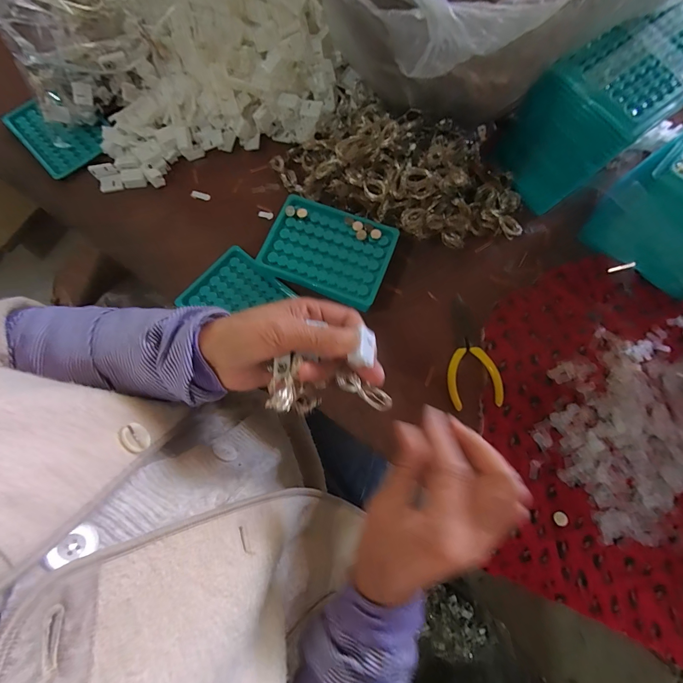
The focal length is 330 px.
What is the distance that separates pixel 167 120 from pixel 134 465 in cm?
40.2

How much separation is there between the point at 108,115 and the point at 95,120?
0.057ft

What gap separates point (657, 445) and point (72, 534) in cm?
47.7

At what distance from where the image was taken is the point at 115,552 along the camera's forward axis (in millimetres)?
187

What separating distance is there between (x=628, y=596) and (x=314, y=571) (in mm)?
289

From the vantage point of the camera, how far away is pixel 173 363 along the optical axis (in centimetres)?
25.3

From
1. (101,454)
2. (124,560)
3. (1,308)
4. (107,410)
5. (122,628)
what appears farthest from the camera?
(1,308)

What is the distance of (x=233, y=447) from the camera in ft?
1.08

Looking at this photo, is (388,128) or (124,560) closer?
(124,560)

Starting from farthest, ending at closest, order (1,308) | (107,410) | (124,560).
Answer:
(1,308), (107,410), (124,560)

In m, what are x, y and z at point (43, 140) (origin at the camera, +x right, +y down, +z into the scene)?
(-0.394, -0.266, 0.440)

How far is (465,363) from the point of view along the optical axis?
0.35 meters

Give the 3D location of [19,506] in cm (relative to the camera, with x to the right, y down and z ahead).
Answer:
(-16.7, 8.5, 17.2)

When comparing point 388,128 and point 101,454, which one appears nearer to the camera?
point 101,454

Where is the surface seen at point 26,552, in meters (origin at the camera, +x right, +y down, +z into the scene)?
(-0.157, 0.105, 0.166)

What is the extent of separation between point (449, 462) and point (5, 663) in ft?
0.77

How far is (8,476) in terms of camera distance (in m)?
0.18

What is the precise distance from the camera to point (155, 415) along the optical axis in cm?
27.5

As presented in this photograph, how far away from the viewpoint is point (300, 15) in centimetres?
37.6

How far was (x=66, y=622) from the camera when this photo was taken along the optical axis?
0.520 ft

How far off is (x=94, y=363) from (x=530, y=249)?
44.8cm

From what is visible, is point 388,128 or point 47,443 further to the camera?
point 388,128

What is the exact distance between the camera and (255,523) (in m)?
0.25
